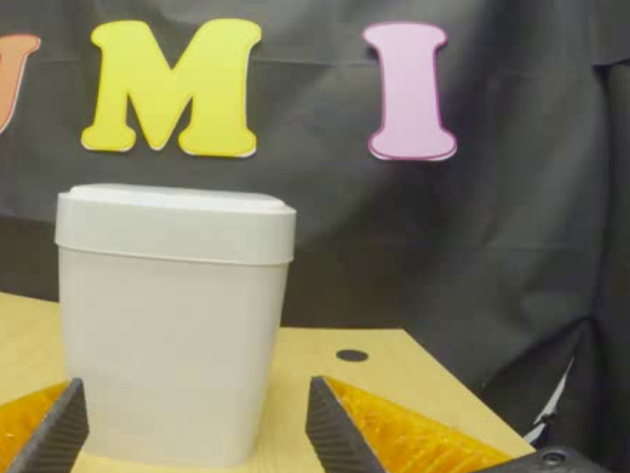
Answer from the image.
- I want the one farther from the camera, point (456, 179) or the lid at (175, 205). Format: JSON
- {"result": "point (456, 179)"}
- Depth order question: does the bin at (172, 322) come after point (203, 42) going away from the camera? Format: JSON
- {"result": false}
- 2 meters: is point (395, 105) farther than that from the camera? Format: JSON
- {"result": false}
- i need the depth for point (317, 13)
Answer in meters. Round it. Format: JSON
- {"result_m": 0.80}
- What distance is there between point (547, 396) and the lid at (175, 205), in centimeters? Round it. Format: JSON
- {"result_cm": 98}
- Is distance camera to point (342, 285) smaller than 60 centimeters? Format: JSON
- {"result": false}
